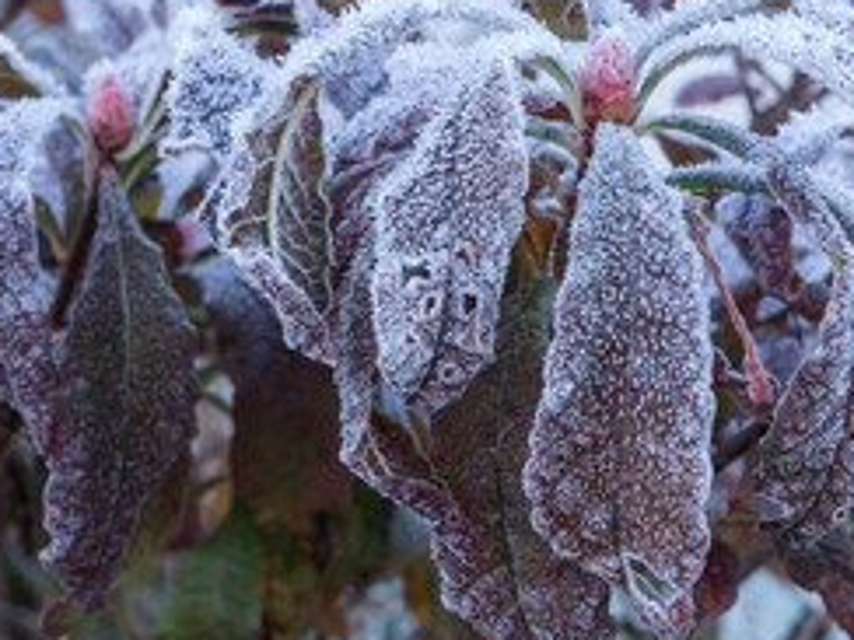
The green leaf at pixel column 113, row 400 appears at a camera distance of 0.552 m.
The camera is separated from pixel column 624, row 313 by 0.467 m.
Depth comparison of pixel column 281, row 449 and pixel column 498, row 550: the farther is pixel column 281, row 449.
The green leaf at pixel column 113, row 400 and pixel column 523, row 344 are 0.090 m apart.
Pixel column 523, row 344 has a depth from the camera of 0.509 m.
